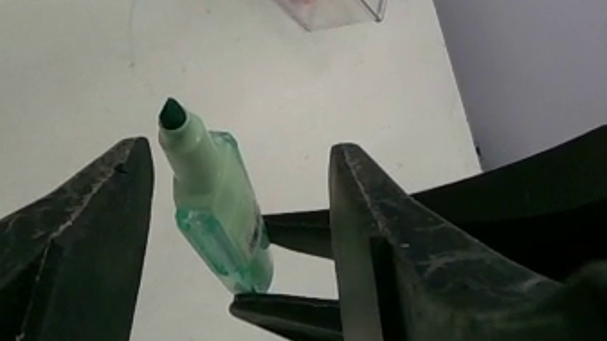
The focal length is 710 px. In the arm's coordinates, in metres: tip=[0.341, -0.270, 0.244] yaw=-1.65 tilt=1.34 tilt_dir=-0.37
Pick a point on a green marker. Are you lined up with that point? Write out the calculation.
Green marker: pixel (218, 215)
Where the gripper would land if lowered vertically: (193, 164)
Offset right in the image ≈ 0.020 m
Offset up in the image ≈ -0.008 m
Image right, in the arm's axes = (cos(yaw), sin(yaw)) = (cos(-1.65), sin(-1.65)) = (-0.079, -0.997)
Image up, in the arm's axes = (-sin(yaw), cos(yaw)) = (0.997, -0.079)
Move = offset right × image right + offset up × image up = 0.020 × (-0.079, -0.997) + (-0.008) × (0.997, -0.079) = (-0.010, -0.019) m
New position = tip + move = (0.341, -0.270) + (-0.010, -0.019) = (0.331, -0.289) m
Length of the move = √((-0.010)² + (-0.019)²) = 0.021 m
Lined up (within 0.02 m)? 0.021 ≥ 0.02, so no
